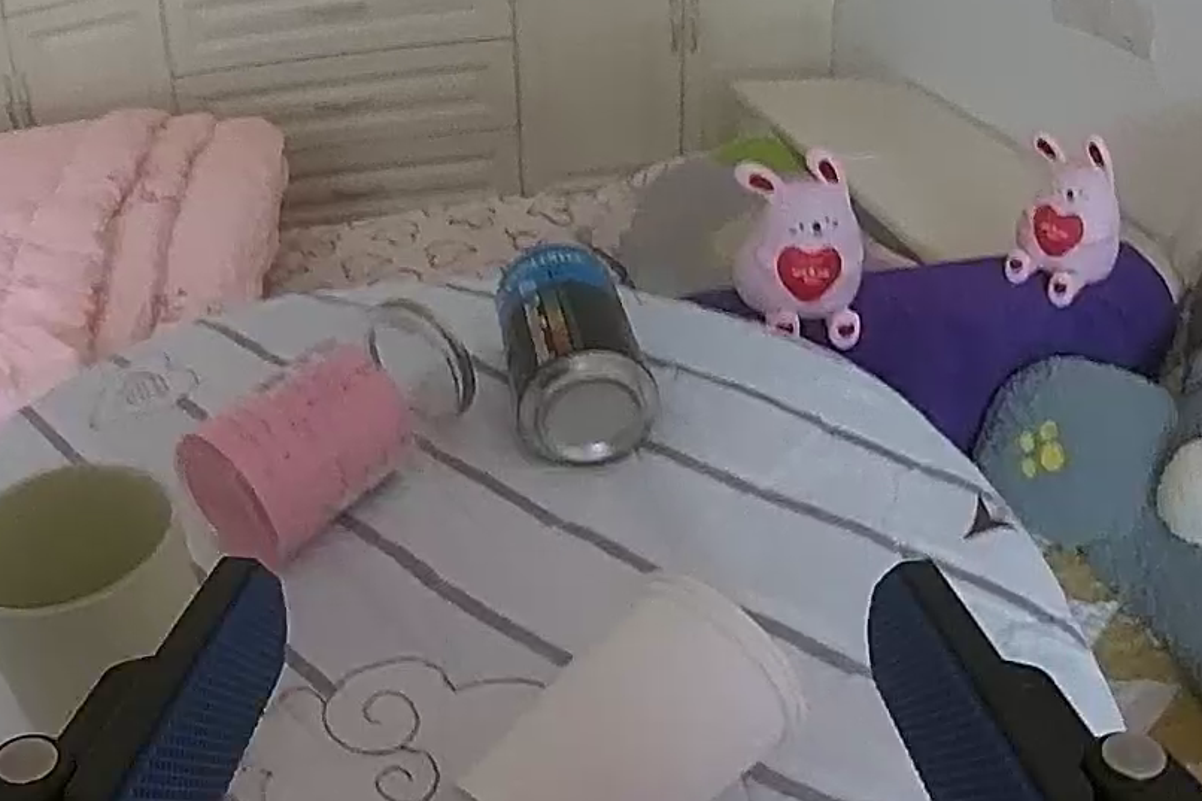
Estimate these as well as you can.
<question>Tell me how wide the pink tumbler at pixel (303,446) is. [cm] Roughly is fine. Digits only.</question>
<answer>6</answer>
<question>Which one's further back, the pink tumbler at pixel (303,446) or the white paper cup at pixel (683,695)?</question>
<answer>pink tumbler</answer>
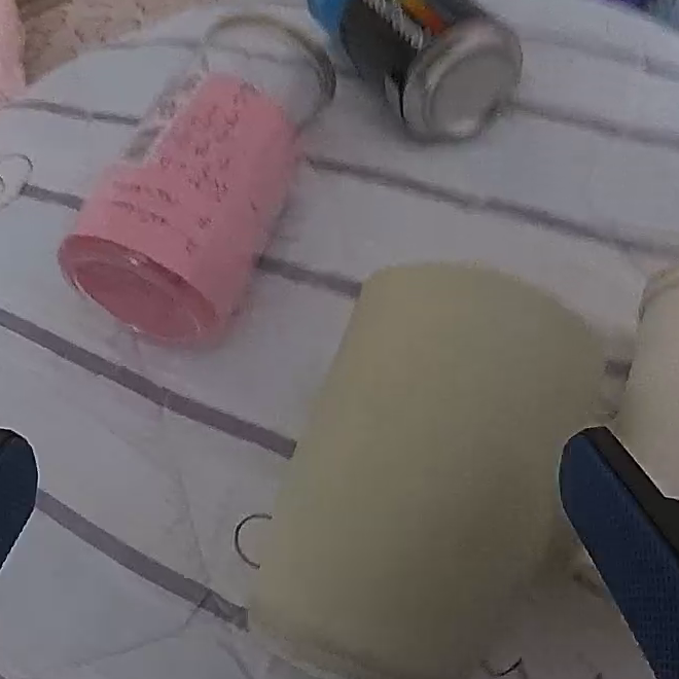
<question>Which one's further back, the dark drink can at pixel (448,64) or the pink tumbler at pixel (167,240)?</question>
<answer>dark drink can</answer>
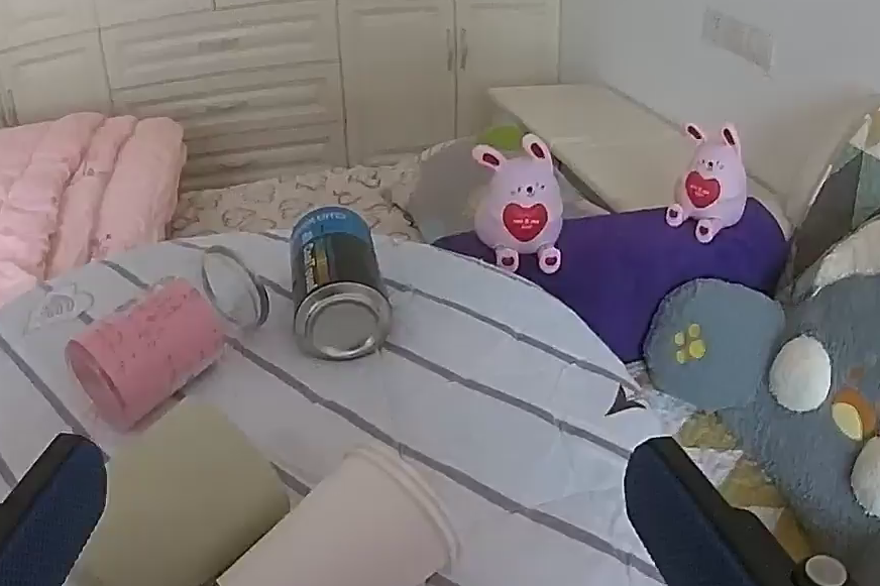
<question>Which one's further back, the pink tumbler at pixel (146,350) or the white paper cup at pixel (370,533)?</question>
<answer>pink tumbler</answer>
